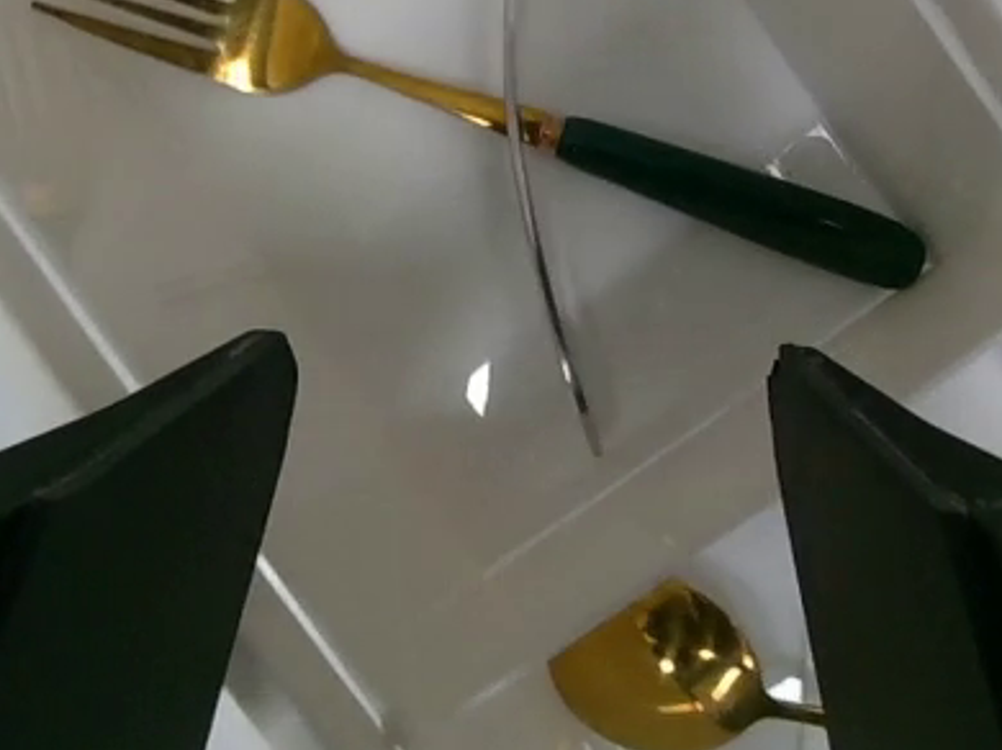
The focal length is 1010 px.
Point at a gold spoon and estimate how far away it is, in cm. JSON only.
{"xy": [664, 679], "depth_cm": 21.8}
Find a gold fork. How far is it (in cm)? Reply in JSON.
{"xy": [253, 34], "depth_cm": 21.4}
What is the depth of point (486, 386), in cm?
22.3
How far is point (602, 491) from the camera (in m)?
0.224
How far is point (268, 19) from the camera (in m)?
0.213
